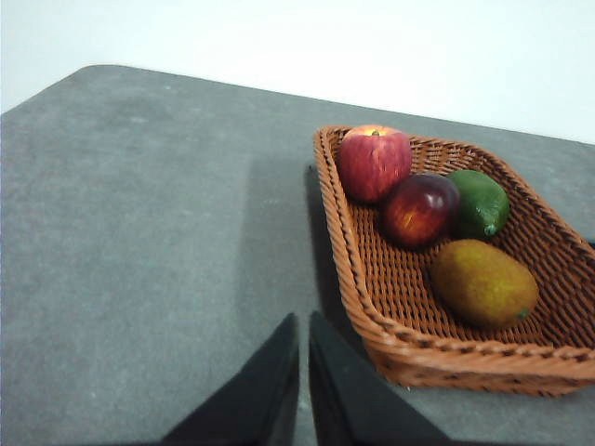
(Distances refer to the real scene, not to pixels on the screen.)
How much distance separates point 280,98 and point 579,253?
49.4 centimetres

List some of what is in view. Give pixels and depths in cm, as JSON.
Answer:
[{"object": "red apple", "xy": [374, 163], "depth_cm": 37.1}, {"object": "bare desk", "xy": [140, 233], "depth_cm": 32.9}, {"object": "dark red fruit", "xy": [418, 209], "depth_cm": 33.0}, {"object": "golden oval fruit", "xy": [482, 282], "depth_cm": 26.4}, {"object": "green fruit", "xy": [481, 203], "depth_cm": 35.5}]

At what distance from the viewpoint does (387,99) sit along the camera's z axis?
720mm

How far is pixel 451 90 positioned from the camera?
28.21 inches

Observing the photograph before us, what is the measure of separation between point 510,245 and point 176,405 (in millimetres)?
292

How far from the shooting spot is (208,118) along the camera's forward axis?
0.55 meters

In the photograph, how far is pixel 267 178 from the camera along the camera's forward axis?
1.448 ft

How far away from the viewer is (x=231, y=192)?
0.41m

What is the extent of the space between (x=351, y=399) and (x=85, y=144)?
43.9 cm

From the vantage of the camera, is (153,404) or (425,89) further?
(425,89)

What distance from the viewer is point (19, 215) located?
1.056ft

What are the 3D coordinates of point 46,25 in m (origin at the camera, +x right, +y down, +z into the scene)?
(-0.381, -0.293, 0.624)

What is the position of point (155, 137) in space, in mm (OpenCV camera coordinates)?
(-167, -97, 477)

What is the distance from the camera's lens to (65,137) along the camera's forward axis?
0.44 meters

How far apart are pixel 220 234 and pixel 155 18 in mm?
453

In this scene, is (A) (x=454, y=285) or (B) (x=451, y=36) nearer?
(A) (x=454, y=285)

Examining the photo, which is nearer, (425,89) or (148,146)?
(148,146)

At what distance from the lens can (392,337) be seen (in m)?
0.20
